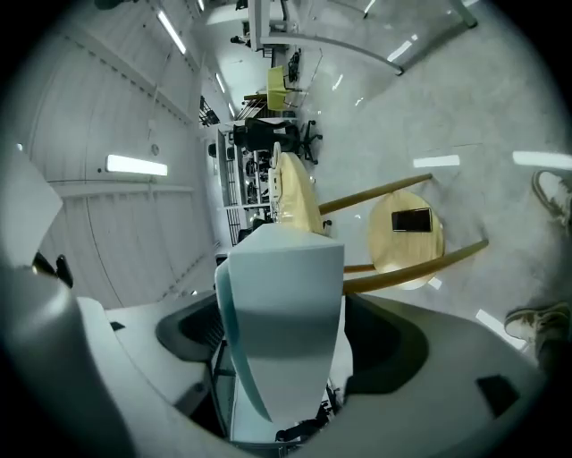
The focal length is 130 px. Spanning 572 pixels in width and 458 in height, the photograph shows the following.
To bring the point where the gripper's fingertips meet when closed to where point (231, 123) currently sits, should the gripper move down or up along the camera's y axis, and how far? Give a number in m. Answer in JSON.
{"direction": "up", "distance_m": 2.513}

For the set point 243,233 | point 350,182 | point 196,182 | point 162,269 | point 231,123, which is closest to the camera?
point 350,182

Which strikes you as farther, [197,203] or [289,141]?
[197,203]

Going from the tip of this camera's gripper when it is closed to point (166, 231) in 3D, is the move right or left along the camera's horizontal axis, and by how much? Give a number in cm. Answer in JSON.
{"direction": "left", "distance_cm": 242.4}

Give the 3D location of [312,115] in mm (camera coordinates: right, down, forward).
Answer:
(434, -1794, 1805)

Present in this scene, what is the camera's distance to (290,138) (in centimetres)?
160.7

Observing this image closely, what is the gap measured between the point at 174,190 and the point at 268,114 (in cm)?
530.6

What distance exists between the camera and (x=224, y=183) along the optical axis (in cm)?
303.6

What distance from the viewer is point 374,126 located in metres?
0.753

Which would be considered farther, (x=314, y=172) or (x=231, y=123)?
(x=231, y=123)

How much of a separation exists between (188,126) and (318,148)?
12.031 ft

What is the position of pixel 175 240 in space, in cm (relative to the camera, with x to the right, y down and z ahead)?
(-243.3, 30.1, 250.0)

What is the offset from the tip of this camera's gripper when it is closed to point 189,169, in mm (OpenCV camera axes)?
(-2604, -1613, 2971)

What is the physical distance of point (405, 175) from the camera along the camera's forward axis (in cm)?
60.9

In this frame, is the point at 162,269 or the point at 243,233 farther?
the point at 162,269

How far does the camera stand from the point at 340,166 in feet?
4.423

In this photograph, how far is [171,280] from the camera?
7.065 feet

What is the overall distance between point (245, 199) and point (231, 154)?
1.145 meters

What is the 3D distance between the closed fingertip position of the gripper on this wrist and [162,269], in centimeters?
308.2

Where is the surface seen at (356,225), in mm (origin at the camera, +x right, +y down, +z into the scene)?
(652, -7, 1163)

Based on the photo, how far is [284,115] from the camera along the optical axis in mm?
2899

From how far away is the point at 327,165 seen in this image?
1635mm

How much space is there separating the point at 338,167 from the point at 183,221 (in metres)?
3.458

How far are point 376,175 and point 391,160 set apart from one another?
0.568 feet

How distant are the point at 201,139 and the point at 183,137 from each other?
490 mm

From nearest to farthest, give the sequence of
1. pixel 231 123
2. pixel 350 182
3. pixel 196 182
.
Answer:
pixel 350 182, pixel 231 123, pixel 196 182

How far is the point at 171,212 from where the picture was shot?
2.402 meters
